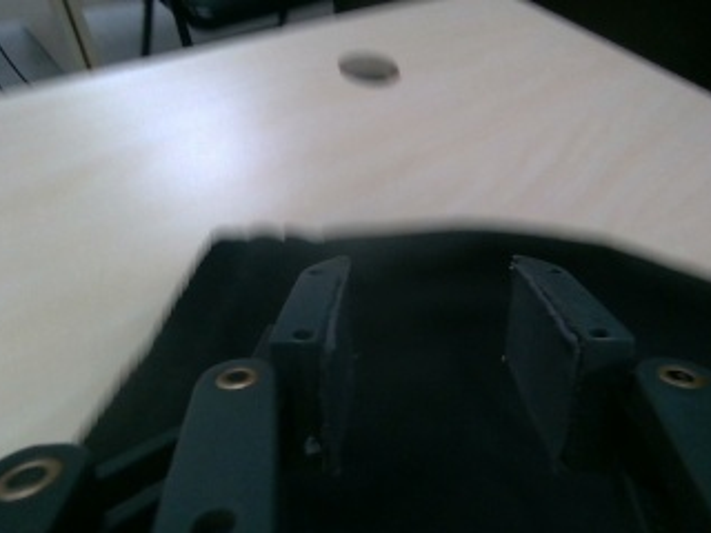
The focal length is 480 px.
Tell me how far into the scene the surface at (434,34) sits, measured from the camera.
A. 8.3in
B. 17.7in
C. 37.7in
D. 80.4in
B
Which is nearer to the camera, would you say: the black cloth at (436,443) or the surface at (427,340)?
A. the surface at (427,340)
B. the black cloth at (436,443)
B
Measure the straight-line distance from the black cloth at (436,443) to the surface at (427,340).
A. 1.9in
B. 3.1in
A
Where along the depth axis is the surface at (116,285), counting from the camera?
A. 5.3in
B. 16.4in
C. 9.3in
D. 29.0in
C
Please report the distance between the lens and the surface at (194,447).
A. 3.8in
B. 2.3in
B
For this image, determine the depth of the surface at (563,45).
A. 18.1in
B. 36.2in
A
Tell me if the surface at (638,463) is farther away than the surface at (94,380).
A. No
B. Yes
A
